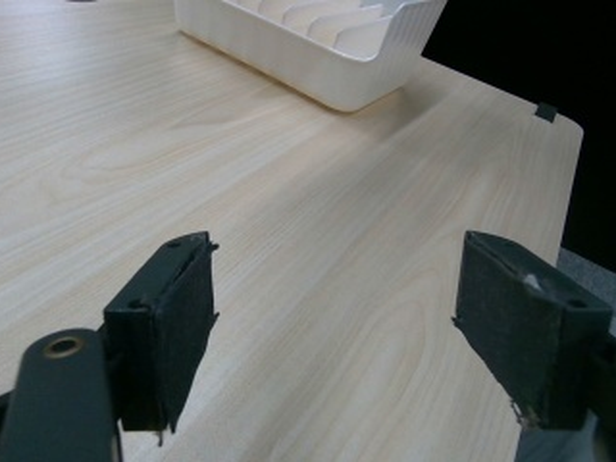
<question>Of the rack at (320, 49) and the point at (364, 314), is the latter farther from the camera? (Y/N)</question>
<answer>N</answer>
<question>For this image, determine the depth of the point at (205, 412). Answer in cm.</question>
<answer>Approximately 15.7 cm</answer>
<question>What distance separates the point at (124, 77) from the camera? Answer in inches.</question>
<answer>Approximately 12.9 in</answer>
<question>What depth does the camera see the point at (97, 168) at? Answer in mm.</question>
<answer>Approximately 243 mm</answer>
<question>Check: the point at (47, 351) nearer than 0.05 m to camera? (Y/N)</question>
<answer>N</answer>
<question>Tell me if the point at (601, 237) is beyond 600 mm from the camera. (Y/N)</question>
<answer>Y</answer>
